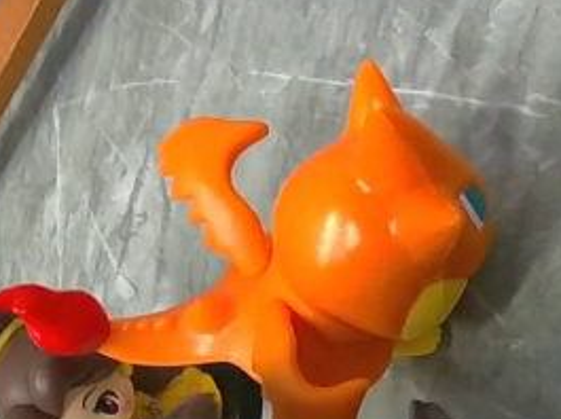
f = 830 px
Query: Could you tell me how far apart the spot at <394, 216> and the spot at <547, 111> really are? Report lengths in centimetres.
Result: 4.5 cm
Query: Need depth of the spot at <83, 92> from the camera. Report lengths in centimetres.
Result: 28.7 cm
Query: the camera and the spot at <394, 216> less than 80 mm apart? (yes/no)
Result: No
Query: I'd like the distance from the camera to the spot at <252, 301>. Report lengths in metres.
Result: 0.161 m
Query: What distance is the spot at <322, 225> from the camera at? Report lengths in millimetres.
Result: 144 mm
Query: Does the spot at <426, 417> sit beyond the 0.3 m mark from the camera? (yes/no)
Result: No
